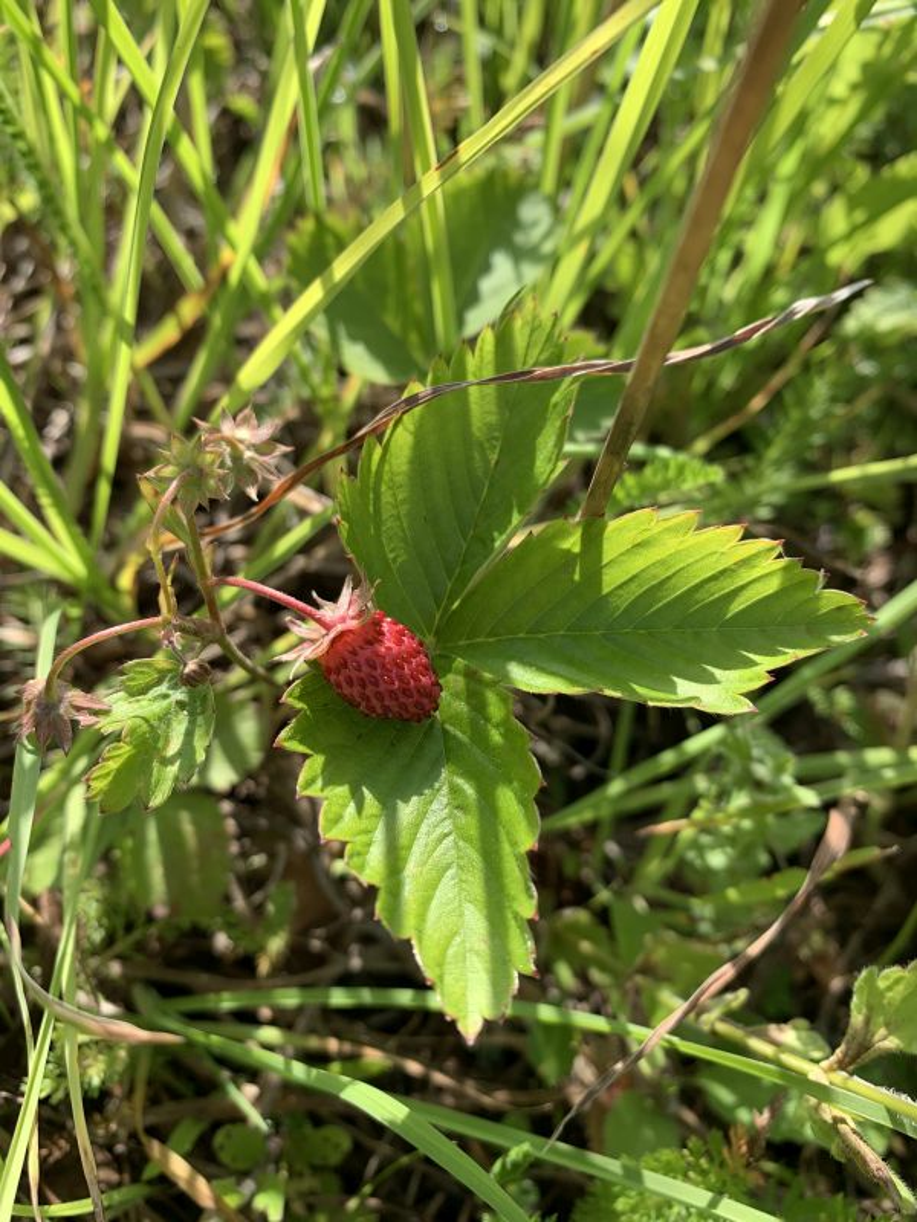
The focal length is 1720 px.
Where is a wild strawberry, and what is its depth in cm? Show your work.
Position in the image: (369, 657)
Endpoints: (309, 610), (434, 712)
Size in pixels = √((434 − 309)² + (712 − 610)²) = 161 px
True size ≈ 1.5 cm
Distance = focal length × true size ÷ size in pixels = 1720 × 1.5 ÷ 161 = 16.0 cm
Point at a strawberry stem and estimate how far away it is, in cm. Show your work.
Position in the image: (275, 598)
Endpoints: (213, 578), (330, 623)
Size in pixels = √((330 − 213)² + (623 − 578)²) = 125 px
True size ≈ 1.2 cm
Distance = focal length × true size ÷ size in pixels = 1720 × 1.2 ÷ 125 = 16.5 cm
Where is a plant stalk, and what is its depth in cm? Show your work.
Position in the image: (216, 607)
Endpoints: (184, 515), (271, 686)
Size in pixels = √((271 − 184)² + (686 − 515)²) = 192 px
True size ≈ 1.8 cm
Distance = focal length × true size ÷ size in pixels = 1720 × 1.8 ÷ 192 = 16.1 cm
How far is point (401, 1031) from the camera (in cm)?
21.5
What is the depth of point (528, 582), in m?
0.171
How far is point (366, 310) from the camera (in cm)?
21.5
